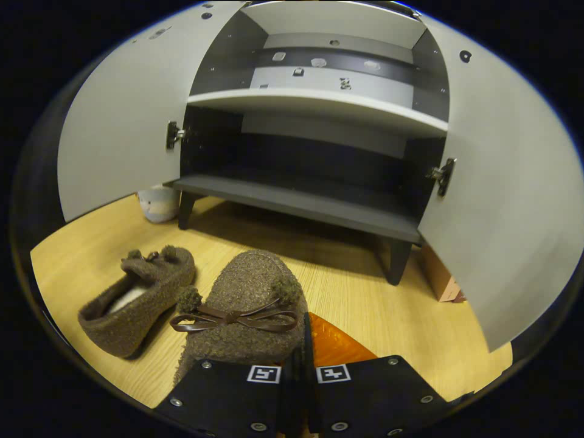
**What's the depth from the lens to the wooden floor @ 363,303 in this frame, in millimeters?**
about 272 mm

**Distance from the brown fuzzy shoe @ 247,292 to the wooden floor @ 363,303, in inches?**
about 8.6 in

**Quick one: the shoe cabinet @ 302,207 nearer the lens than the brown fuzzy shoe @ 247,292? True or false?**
false

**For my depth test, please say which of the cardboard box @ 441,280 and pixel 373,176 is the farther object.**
pixel 373,176

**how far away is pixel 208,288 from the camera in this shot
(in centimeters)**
about 26.2 cm

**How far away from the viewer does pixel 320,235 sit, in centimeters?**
about 46.9 cm

